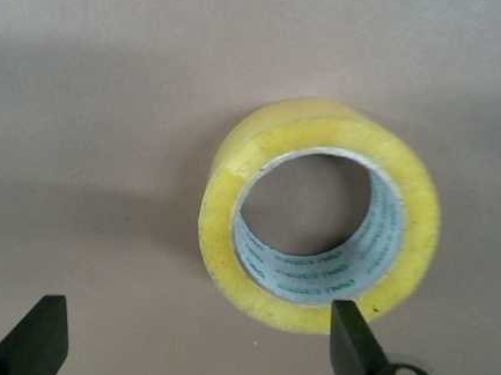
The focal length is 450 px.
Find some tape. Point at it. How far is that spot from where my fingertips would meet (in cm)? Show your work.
Where the fingertips would meet: pixel (199, 323), depth ≈ 16.4 cm
Tape: pixel (375, 270), depth ≈ 22.0 cm
Ahead = object depth − fingertip depth = 22.0 − 16.4 = 5.6 cm
Right of the fingertips ≈ 8.3 cm
Down from the fingertips ≈ -0.5 cm
Straight-line distance = √(ahead² + right² + down²) = √(5.6² + 8.3² + (-0.5)²) = 10.0 cm
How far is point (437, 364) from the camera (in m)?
0.277
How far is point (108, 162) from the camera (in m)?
0.248
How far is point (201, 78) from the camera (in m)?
0.235
